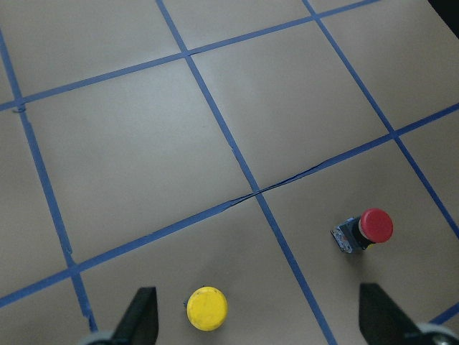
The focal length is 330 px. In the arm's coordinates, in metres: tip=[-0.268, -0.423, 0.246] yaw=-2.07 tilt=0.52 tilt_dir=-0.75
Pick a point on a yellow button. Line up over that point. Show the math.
Yellow button: pixel (208, 305)
Going straight down, the gripper lands at: (220, 302)
Offset right in the picture ≈ -0.012 m
Offset up in the picture ≈ -0.002 m
Picture right, in the arm's axes = (cos(yaw), sin(yaw)) = (cos(-2.07), sin(-2.07)) = (-0.479, -0.878)
Picture up, in the arm's axes = (-sin(yaw), cos(yaw)) = (0.878, -0.479)
Move = offset right × picture right + offset up × picture up = -0.012 × (-0.479, -0.878) + (-0.002) × (0.878, -0.479) = (0.004, 0.011) m
New position = tip + move = (-0.268, -0.423) + (0.004, 0.011) = (-0.264, -0.412) m
Length of the move = √(0.004² + 0.011²) = 0.012 m
Lined up to begin with (within 0.02 m)? 0.012 < 0.02, so yes
